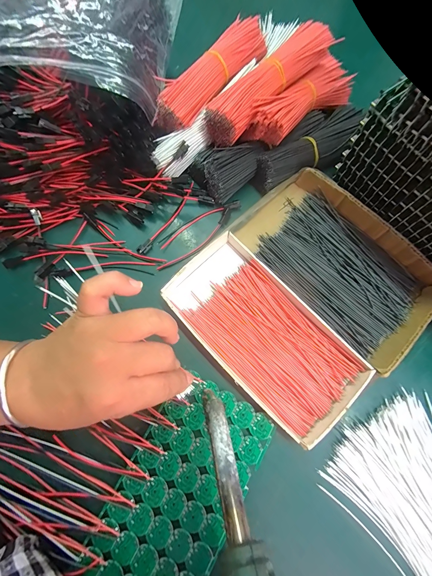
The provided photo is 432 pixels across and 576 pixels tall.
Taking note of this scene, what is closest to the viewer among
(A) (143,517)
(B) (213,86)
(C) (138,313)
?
(C) (138,313)

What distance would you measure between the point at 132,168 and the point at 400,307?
0.995 feet

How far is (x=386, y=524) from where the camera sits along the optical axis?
22.2 centimetres

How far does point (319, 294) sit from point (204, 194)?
0.16m

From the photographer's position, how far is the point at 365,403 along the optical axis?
251mm

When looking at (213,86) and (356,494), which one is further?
(213,86)

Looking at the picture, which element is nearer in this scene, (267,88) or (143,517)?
(143,517)

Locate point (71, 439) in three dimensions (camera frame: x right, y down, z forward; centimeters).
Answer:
(-12.8, 13.3, 23.3)

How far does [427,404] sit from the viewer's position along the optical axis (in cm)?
24.9

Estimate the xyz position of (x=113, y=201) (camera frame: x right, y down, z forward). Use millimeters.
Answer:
(-108, -91, 279)

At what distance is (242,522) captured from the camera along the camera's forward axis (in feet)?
0.52

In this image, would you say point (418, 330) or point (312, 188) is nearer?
point (418, 330)

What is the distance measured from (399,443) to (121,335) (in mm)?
256

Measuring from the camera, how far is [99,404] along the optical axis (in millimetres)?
160

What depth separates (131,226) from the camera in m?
0.29

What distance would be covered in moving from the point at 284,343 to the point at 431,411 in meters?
0.15

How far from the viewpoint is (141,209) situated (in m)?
0.29

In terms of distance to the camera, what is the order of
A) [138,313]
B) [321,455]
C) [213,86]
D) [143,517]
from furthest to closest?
[213,86] → [321,455] → [143,517] → [138,313]

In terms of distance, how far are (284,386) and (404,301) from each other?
146 mm

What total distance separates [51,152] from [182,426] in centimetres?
30.1

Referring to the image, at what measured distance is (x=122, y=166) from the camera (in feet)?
0.91

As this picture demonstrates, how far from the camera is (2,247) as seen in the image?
0.28 m

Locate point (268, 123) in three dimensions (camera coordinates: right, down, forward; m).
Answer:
(0.048, -0.151, 0.243)
